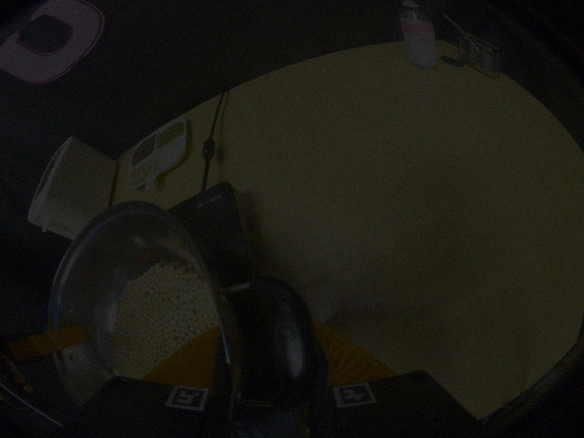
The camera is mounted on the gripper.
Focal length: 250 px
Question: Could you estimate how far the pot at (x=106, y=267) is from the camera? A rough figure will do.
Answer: Close to 22 centimeters.

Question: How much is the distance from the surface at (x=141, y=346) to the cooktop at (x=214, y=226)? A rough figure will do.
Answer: Somewhere around 17 centimeters.

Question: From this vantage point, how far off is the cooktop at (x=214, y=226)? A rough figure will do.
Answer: Roughly 23 centimeters from the viewpoint.

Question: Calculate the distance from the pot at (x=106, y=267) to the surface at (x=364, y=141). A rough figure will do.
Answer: That's roughly 37 centimeters.

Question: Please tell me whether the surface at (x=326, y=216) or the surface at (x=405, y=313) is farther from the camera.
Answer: Probably the surface at (x=326, y=216).

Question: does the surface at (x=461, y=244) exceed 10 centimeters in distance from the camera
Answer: yes

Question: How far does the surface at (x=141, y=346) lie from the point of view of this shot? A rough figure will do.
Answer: The depth is 18 centimeters.

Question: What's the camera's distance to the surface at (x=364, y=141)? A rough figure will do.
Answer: The camera is 29 centimeters from the surface at (x=364, y=141).

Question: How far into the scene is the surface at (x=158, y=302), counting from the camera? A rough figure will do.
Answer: The depth is 19 centimeters.

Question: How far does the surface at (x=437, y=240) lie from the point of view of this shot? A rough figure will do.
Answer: That's 21 centimeters.

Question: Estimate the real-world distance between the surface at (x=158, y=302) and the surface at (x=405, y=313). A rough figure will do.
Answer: Roughly 24 centimeters in a straight line.

